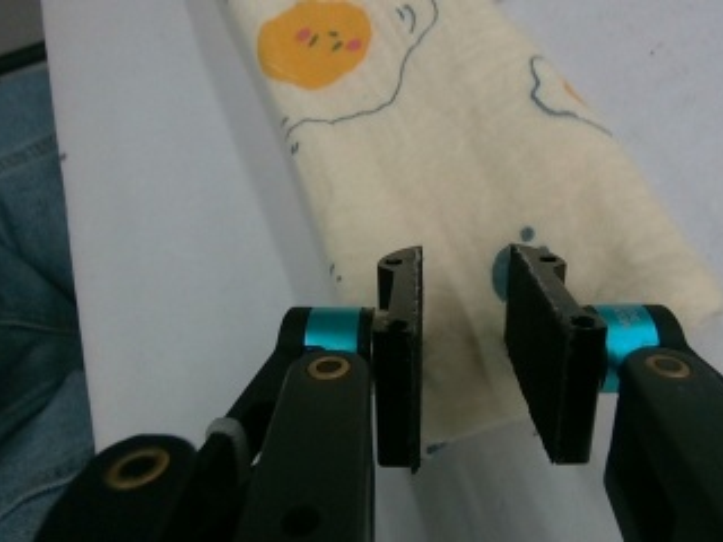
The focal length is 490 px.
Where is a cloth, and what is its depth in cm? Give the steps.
Pixel: (459, 159)
Edges: (324, 241), (577, 96)
Size in pixels = sqrt((577 - 324)^2 + (241 - 96)^2) = 292 px
Real size ≈ 8.0 cm
Distance from the camera = focal length * real size / size in pixels = 490 * 8.0 / 292 = 13.4 cm
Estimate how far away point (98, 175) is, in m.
0.16
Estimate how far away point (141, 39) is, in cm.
19.2
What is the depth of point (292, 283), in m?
0.13
